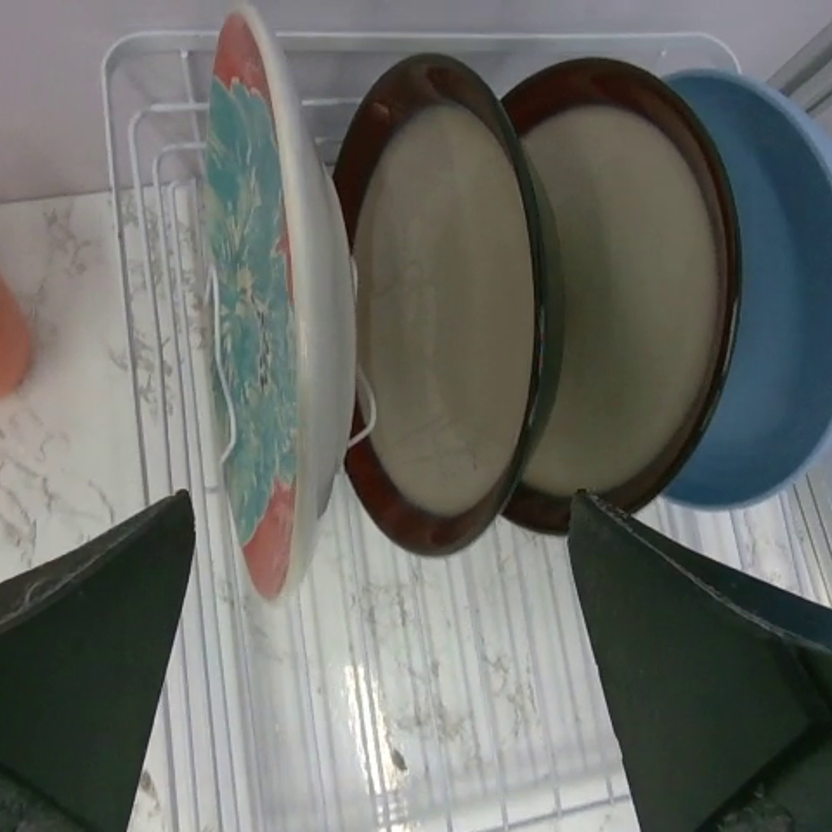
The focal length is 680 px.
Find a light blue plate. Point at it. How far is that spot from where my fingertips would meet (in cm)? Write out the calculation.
Where the fingertips would meet: pixel (378, 512), depth ≈ 14.9 cm
Light blue plate: pixel (798, 295), depth ≈ 26.4 cm
Ahead = object depth - fingertip depth = 26.4 - 14.9 = 11.5 cm
Right of the fingertips ≈ 16.3 cm
Down from the fingertips ≈ -6.9 cm
Total distance = √(ahead² + right² + down²) = √(11.5² + 16.3² + (-6.9)²) = 21.1 cm
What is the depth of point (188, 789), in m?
0.338
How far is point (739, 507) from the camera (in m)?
0.291
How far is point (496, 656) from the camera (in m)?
0.379
